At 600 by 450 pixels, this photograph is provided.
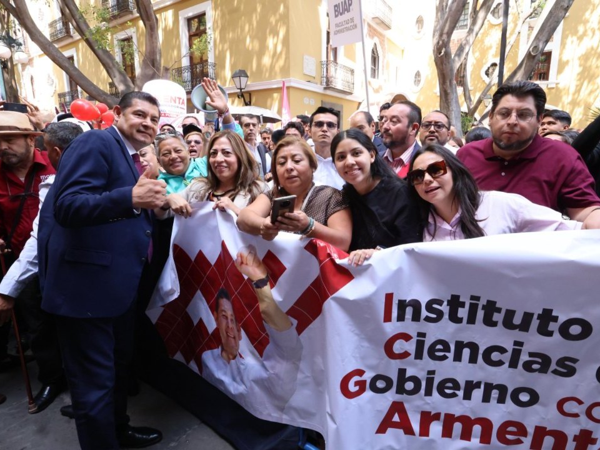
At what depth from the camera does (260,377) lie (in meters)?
2.22

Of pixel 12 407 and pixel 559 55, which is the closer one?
pixel 12 407

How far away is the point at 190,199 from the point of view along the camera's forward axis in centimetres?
286

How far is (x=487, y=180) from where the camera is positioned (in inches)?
92.0

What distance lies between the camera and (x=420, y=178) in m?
1.99

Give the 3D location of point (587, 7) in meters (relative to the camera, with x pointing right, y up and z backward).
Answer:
(11.04, 8.34, -15.05)

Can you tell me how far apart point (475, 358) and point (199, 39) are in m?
15.6

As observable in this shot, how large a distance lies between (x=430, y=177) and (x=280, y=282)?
0.93 m

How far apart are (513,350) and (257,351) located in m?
1.30

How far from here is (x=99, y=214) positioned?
5.92 feet

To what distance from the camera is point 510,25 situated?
54.1 ft

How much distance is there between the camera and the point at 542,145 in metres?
2.21

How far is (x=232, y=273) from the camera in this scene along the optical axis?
89.4 inches

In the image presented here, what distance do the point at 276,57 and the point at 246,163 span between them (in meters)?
13.0

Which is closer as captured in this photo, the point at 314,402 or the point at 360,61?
the point at 314,402

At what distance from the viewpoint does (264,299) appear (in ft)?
6.86

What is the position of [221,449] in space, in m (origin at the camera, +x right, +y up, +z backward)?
(-0.49, -1.41, -2.43)

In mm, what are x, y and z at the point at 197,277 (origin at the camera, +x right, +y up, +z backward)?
(-667, -341, -2524)

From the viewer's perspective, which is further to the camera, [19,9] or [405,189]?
[19,9]

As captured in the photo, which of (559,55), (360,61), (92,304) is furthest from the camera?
(360,61)

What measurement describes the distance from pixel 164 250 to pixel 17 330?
122 cm

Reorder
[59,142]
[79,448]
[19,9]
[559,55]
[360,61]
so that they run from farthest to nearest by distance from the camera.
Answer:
[360,61] > [559,55] > [19,9] > [59,142] > [79,448]

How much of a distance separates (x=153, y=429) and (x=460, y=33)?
20362 mm
